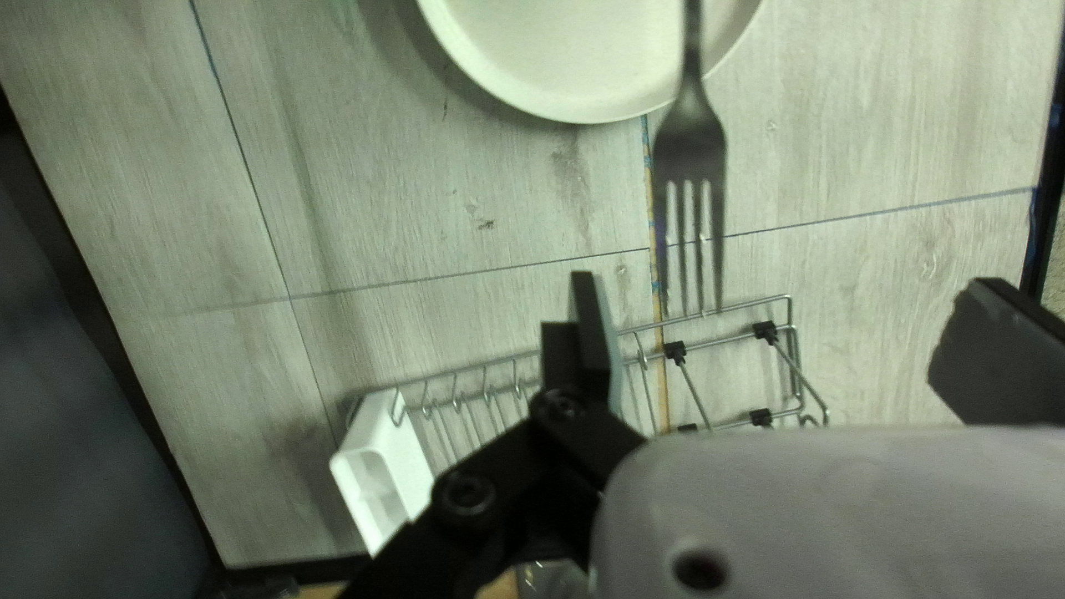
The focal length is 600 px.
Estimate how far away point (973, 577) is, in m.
0.063
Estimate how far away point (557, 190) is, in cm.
47.8
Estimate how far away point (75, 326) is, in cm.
54.5
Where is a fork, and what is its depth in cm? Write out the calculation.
Position in the image: (689, 148)
Edge pixels: (651, 158), (725, 158)
Apparent span = 725 − 651 = 74 px
Real span ≈ 5.8 cm
Distance = focal length × real span / apparent span = 600 × 5.8 / 74 = 47.0 cm
